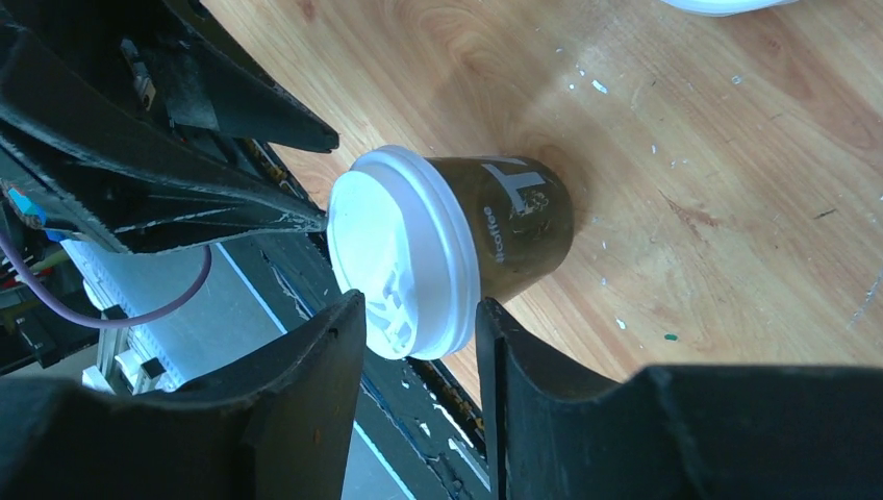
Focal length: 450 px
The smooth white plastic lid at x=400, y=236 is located 0.023 m from the end effector's fingertips.
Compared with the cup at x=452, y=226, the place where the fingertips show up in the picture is lower.
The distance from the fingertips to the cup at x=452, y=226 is 0.028 m.
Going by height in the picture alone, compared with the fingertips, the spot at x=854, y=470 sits lower.
